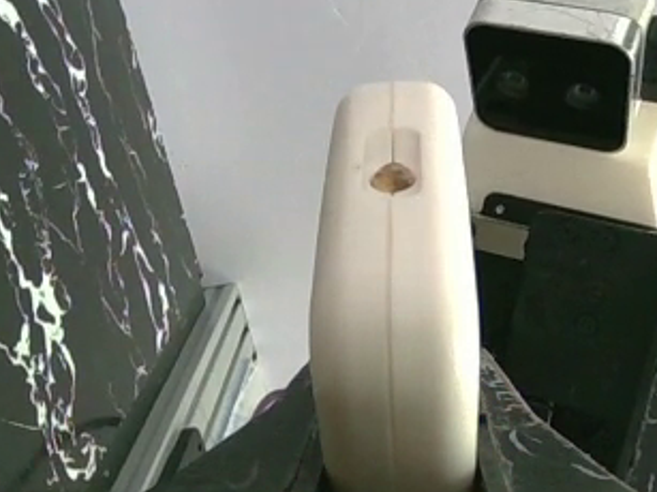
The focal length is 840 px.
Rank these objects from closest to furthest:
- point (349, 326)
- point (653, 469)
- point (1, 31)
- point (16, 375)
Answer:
1. point (349, 326)
2. point (653, 469)
3. point (16, 375)
4. point (1, 31)

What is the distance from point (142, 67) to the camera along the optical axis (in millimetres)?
670

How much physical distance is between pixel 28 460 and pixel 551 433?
0.35 m

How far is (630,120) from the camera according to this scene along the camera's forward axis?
20.5 cm

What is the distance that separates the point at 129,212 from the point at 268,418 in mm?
483

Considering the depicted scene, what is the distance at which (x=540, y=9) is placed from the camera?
0.19 metres

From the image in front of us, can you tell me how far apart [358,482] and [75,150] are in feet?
1.49

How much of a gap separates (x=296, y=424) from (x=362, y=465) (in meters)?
0.02

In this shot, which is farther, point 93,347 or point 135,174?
point 135,174

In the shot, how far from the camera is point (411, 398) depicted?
0.08m

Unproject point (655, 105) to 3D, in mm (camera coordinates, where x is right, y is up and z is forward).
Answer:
(85, 37, 210)

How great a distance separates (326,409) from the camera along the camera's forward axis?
82 millimetres

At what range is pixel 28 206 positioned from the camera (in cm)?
44.0

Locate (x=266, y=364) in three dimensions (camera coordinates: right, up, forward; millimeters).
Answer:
(-58, -115, 816)

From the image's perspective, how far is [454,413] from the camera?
0.08 m

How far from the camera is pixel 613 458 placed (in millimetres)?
194

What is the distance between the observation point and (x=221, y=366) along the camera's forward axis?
694 mm

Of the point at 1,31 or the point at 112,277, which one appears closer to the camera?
the point at 1,31

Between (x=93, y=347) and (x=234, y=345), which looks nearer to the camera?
(x=93, y=347)

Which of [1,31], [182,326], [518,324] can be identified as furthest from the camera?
[182,326]

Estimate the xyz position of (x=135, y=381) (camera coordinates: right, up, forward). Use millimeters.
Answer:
(-118, -84, 530)

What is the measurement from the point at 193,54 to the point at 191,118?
2.12 inches

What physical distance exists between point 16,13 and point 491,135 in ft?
1.08
